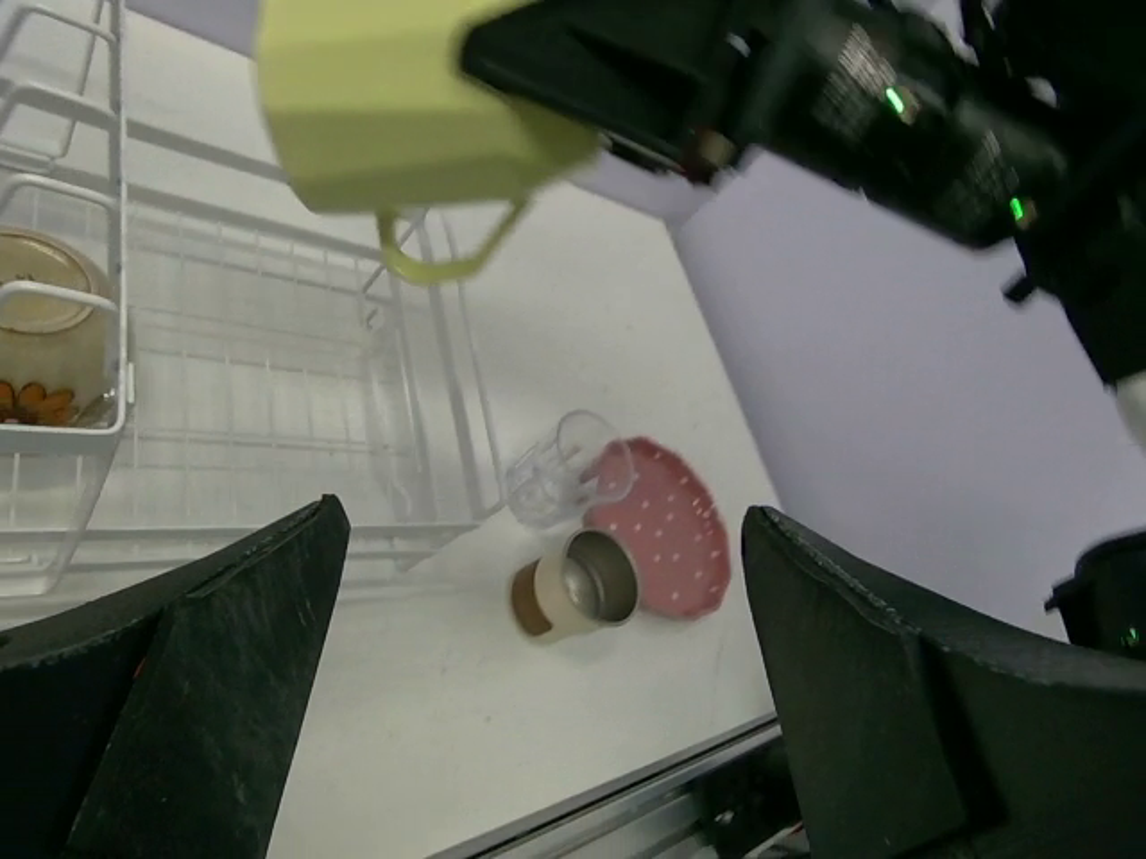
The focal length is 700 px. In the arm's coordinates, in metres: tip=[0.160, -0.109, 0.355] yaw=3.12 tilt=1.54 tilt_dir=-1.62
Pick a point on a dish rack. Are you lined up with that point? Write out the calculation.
Dish rack: at (283, 374)
Going straight down, the gripper lands at: (124, 769)
Offset right in the picture ≈ 0.009 m
Offset up in the picture ≈ 0.276 m
Picture right, in the arm's axes = (cos(yaw), sin(yaw)) = (cos(3.12), sin(3.12)) = (-1.000, 0.022)
Picture up, in the arm's axes = (-sin(yaw), cos(yaw)) = (-0.022, -1.000)
Move = offset right * picture right + offset up * picture up = 0.009 * (-1.000, 0.022) + 0.276 * (-0.022, -1.000) = (-0.015, -0.276) m
Goal = tip + move = (0.160, -0.109) + (-0.015, -0.276) = (0.145, -0.385) m
Length of the move = sqrt((-0.015)^2 + (-0.276)^2) = 0.276 m
Lined up (within 0.02 m)? 0.276 >= 0.02, so no
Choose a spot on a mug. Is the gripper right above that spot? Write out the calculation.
Mug: at (380, 126)
Going straight down, the gripper lands at: (124, 769)
Offset right in the picture ≈ -0.049 m (as if seen from straight overhead; perspective puts the point's pixel right of the landing spot)
Offset up in the picture ≈ 0.145 m
Picture right, in the arm's axes = (cos(yaw), sin(yaw)) = (cos(3.12), sin(3.12)) = (-1.000, 0.022)
Picture up, in the arm's axes = (-sin(yaw), cos(yaw)) = (-0.022, -1.000)
Move = offset right * picture right + offset up * picture up = -0.049 * (-1.000, 0.022) + 0.145 * (-0.022, -1.000) = (0.046, -0.146) m
Goal = tip + move = (0.160, -0.109) + (0.046, -0.146) = (0.206, -0.255) m
Length of the move = sqrt(0.046^2 + (-0.146)^2) = 0.153 m
Lined up (within 0.02 m)? 0.153 >= 0.02, so no
